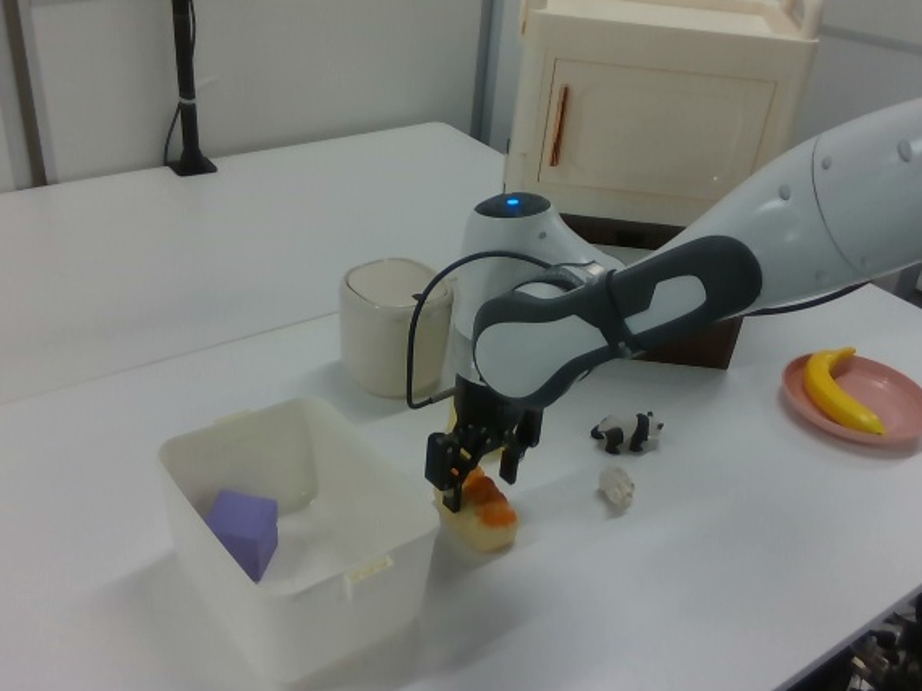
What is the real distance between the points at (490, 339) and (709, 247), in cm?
19.5
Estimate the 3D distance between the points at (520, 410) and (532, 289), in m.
0.204
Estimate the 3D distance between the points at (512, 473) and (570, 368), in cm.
33.9
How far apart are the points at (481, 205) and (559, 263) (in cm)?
8.9
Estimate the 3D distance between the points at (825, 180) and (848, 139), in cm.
3.1
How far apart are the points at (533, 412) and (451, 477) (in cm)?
11.4
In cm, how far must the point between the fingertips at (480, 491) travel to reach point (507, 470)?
4.1
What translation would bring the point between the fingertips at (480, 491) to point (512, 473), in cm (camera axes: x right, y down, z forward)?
3.6, -1.8, 1.0
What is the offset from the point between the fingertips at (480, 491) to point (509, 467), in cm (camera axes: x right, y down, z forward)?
3.2, -2.6, 1.1
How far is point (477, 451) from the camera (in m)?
1.013
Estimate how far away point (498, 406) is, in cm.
97.0
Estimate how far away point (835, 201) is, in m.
0.656
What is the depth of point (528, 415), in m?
1.058
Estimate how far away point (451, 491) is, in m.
1.034
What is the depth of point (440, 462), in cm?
99.5
